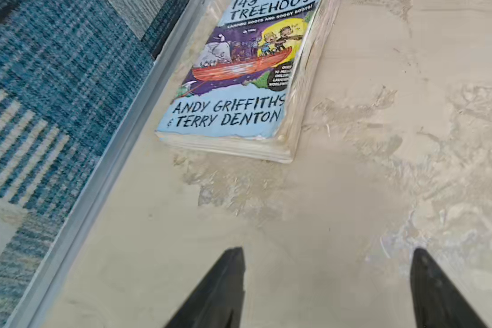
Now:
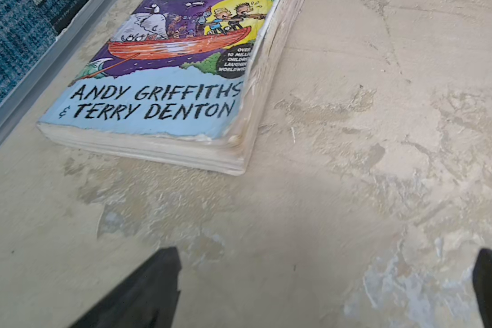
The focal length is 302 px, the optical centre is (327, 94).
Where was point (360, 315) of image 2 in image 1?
[377, 263]
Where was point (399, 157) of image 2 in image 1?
[414, 145]
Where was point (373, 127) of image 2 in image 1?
[393, 122]
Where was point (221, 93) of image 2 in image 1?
[271, 103]
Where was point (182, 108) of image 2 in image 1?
[245, 116]
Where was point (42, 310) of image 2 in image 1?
[171, 251]
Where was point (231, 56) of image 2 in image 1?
[277, 73]
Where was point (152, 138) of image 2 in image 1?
[227, 139]
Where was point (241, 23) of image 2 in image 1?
[284, 44]
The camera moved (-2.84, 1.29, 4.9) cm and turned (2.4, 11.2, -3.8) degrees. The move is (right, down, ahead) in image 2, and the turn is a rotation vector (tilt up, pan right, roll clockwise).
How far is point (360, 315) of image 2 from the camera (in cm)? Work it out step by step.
In image 1: (377, 263)
Lens distortion: small, but non-square pixels can throw off triangulation
Depth by eye ≈ 14.4 cm
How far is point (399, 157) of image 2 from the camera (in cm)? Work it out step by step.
In image 1: (414, 145)
Lens distortion: small
With the camera's turn undone = (414, 145) rotated by (-2.4, -11.2, 3.8) degrees = (349, 160)
Shift in x = 349 − 399 = -50 px
Pixels from centre = 349 − 327 = 22 px
Depth = (focal length × move right − pixels from centre × move ahead) ÷ shift = (302 × (-2.84) − 22 × 4.9) ÷ (-50) = (-857.68 − 107.8) ÷ (-50) = -965.48 ÷ (-50) = 19.3 cm
